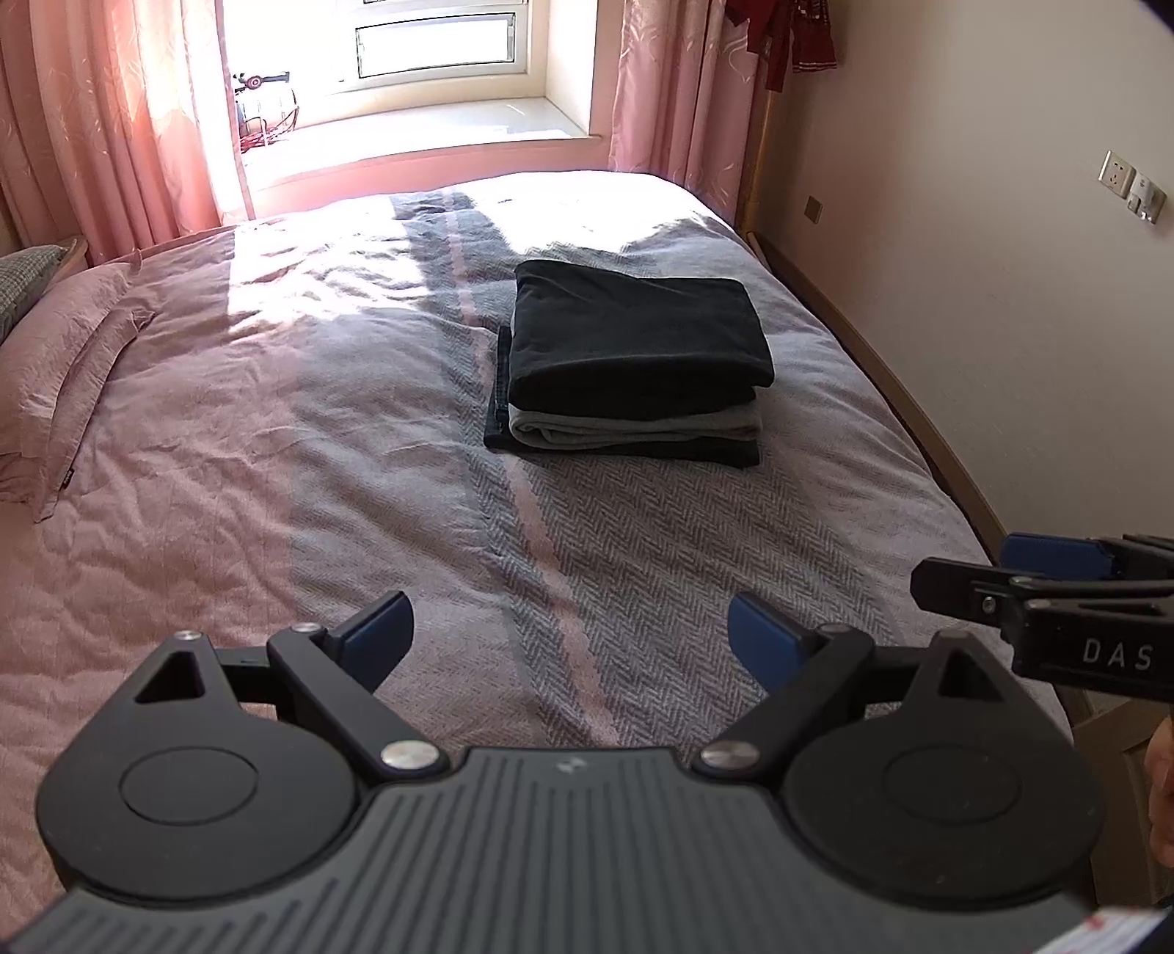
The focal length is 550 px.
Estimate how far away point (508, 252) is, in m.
0.922
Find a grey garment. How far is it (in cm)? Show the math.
Location: (552, 432)
Edge pixels: (510, 428), (760, 423)
Size in the image = sqrt((760 - 510)^2 + (428 - 423)^2) = 250 px
True size: about 29.0 cm
Depth = focal length * true size / size in the image = 550 * 29.0 / 250 = 63.8 cm
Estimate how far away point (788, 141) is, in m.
1.713
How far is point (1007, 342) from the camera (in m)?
1.070
